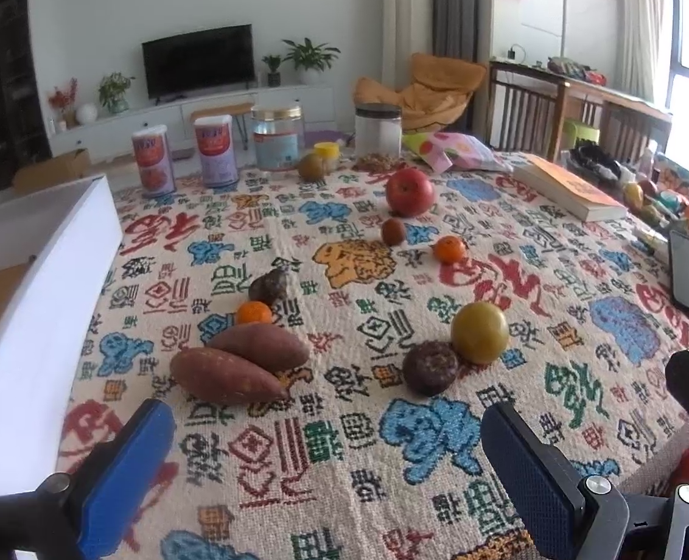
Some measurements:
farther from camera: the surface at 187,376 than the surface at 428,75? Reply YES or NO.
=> NO
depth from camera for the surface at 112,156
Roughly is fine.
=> Looks like 2.5 m.
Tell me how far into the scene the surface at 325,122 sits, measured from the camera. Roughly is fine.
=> Roughly 2.9 m from the viewpoint.
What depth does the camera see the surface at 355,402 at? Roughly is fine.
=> I'd estimate 0.3 m.
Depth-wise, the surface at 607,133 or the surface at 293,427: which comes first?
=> Pretty sure it's the surface at 293,427.
